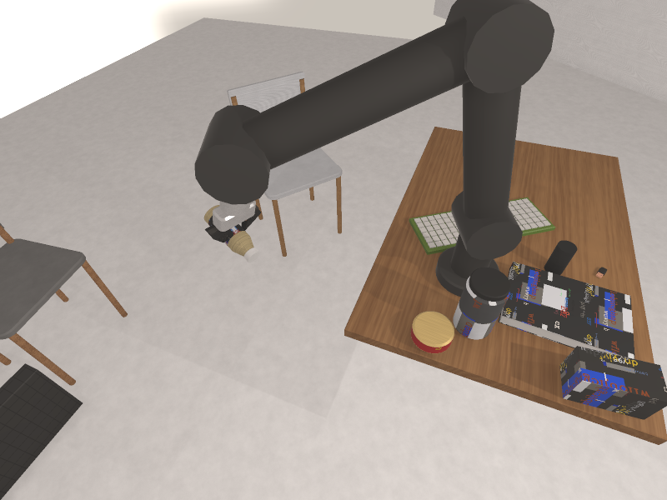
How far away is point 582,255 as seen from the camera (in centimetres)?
93.2

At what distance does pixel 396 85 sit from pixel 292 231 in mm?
1905

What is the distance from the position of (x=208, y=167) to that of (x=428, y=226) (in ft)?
2.10

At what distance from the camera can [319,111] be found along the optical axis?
20.47 inches

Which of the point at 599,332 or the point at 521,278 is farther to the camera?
the point at 521,278

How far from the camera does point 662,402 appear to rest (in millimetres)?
614

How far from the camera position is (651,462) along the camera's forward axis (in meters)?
1.44

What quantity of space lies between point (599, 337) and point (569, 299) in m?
0.09

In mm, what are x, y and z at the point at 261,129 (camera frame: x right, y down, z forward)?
(-103, -172, 535)

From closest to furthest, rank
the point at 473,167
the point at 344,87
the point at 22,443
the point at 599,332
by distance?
the point at 344,87, the point at 473,167, the point at 599,332, the point at 22,443

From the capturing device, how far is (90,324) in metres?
1.94

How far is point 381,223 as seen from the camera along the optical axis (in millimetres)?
2397

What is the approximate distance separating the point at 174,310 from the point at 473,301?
1.71m

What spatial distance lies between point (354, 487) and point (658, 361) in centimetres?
149.4

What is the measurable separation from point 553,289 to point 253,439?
128.4cm

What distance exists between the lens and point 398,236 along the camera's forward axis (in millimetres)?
996

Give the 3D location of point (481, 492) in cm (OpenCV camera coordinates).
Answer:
(55.0, 90.0, 138.9)

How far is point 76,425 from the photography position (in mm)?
1595

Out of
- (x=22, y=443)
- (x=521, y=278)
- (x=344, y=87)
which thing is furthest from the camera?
(x=22, y=443)

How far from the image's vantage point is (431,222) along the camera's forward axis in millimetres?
1005

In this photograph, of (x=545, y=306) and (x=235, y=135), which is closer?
(x=235, y=135)

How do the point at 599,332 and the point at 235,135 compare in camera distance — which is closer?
the point at 235,135

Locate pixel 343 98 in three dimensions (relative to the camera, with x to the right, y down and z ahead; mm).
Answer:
(14, -208, 513)
